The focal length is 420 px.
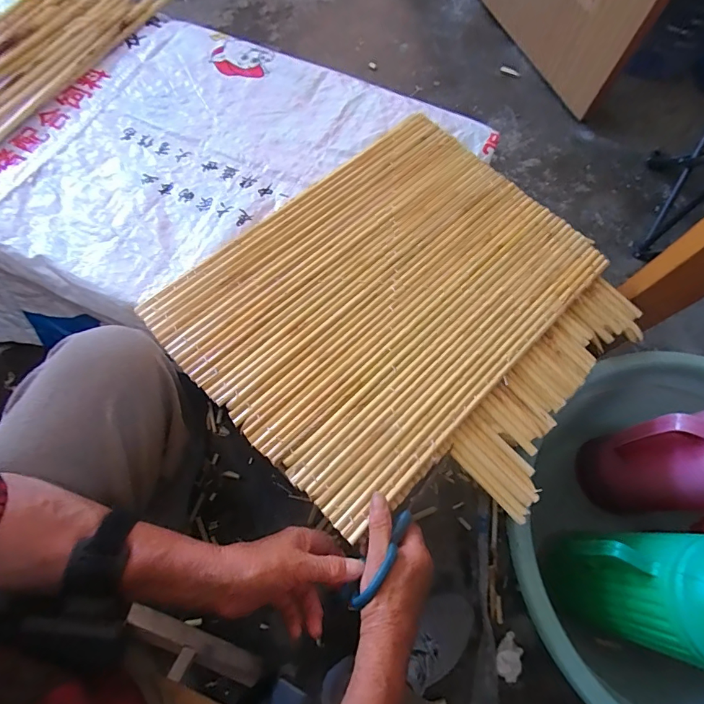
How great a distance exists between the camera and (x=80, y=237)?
506mm

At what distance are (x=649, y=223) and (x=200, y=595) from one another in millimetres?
1068

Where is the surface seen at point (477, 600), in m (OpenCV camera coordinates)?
(0.190, 0.377, 0.645)

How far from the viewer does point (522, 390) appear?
1.511 ft

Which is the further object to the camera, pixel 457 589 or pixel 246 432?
pixel 457 589

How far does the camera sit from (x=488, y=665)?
60.3 cm

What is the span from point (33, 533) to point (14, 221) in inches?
16.05

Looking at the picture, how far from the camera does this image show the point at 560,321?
0.491 m

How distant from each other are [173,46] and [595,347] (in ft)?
2.404

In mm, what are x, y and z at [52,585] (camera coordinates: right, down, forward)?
(-206, 161, 286)

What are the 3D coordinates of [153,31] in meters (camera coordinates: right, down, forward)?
(-0.307, -0.496, 0.649)

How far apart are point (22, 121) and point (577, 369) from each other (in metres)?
0.775

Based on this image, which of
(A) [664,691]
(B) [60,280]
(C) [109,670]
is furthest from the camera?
(A) [664,691]

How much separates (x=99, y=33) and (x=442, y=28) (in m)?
0.856

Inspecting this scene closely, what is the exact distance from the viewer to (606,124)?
1119 millimetres

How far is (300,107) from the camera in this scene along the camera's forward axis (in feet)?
1.989

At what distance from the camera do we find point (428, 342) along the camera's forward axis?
1.531 ft

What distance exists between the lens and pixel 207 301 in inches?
17.78

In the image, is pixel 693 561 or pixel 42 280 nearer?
pixel 693 561

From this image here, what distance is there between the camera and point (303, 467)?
404 millimetres

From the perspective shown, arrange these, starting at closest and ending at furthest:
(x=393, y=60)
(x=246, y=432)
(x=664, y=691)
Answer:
(x=246, y=432), (x=664, y=691), (x=393, y=60)

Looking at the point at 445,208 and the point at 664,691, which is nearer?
the point at 445,208

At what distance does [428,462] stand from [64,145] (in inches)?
24.26
